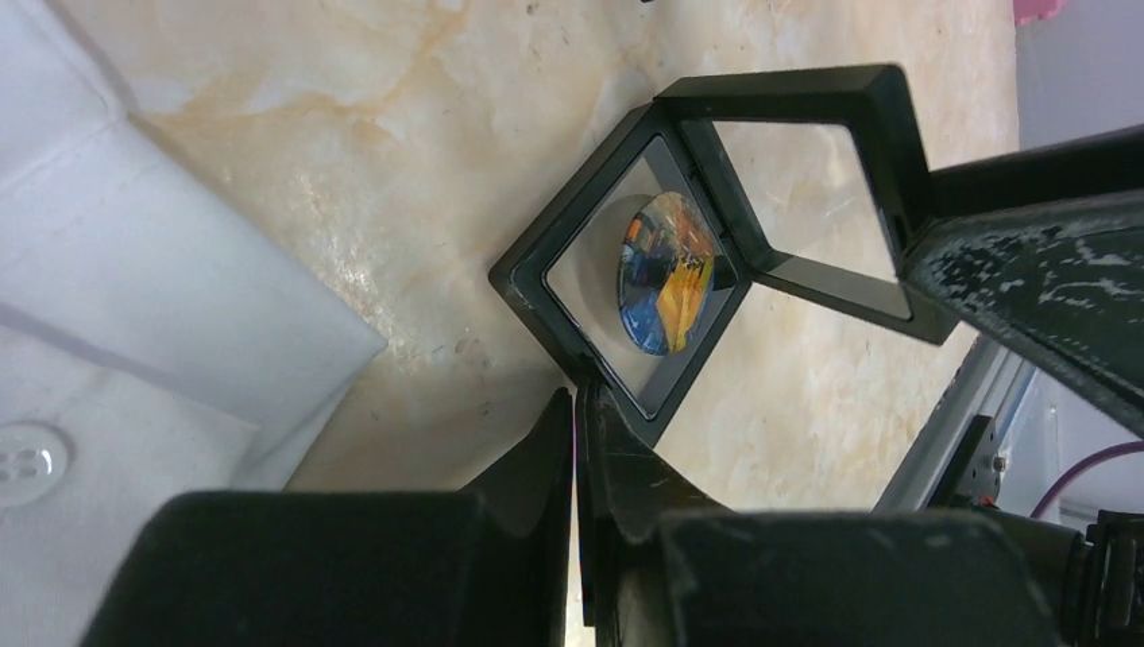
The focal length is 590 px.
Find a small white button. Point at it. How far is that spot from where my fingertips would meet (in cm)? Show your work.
Where the fingertips would meet: pixel (581, 399), depth ≈ 14.9 cm
Small white button: pixel (34, 450), depth ≈ 8.1 cm
Ahead = object depth - fingertip depth = 8.1 - 14.9 = -6.8 cm
Right of the fingertips ≈ -7.7 cm
Down from the fingertips ≈ -0.1 cm
Distance = √(ahead² + right² + down²) = √((-6.8)² + (-7.7)² + (-0.1)²) = 10.3 cm
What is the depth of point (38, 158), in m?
0.08
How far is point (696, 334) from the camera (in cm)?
16.8
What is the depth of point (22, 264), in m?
0.08
